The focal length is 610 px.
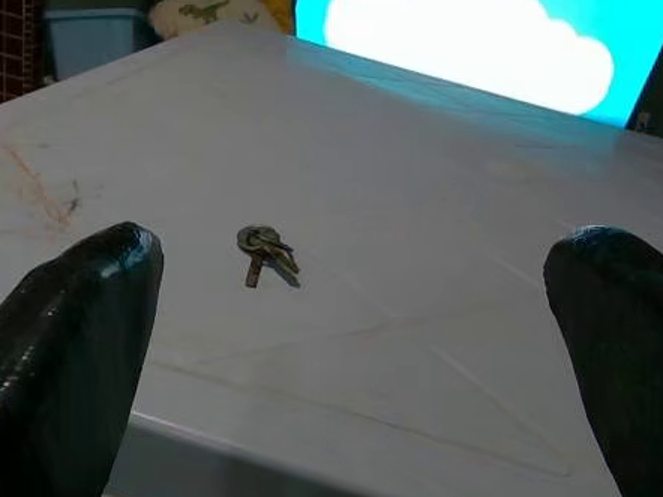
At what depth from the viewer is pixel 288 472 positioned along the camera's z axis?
8.01 inches

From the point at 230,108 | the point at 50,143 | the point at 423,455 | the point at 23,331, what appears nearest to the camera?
the point at 23,331

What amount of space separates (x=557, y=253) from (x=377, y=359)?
16.9 centimetres

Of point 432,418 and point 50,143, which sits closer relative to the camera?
point 432,418

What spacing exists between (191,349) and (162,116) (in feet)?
0.92

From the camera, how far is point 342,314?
288mm

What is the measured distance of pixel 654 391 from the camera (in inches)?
3.03

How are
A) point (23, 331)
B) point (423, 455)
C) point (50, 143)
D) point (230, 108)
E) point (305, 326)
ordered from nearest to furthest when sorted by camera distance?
1. point (23, 331)
2. point (423, 455)
3. point (305, 326)
4. point (50, 143)
5. point (230, 108)

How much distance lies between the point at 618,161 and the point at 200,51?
0.51 metres

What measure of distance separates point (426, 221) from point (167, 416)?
25.0cm

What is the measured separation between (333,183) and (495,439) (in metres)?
0.23

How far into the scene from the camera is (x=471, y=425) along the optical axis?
9.55 inches

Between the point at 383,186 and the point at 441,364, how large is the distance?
0.660ft

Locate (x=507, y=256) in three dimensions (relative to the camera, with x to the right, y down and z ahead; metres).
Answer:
(0.112, 0.004, 0.393)

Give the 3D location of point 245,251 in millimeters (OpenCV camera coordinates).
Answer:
(-45, 1, 314)

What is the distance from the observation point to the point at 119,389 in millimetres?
82

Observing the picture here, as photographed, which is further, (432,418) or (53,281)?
(432,418)

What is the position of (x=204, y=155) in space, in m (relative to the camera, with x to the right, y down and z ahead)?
(-0.090, -0.066, 0.418)

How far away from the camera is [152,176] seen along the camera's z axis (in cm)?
36.8

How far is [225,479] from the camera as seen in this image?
0.20m

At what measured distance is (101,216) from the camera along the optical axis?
0.31m

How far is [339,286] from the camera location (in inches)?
12.20

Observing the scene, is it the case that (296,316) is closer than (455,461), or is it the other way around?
(455,461)
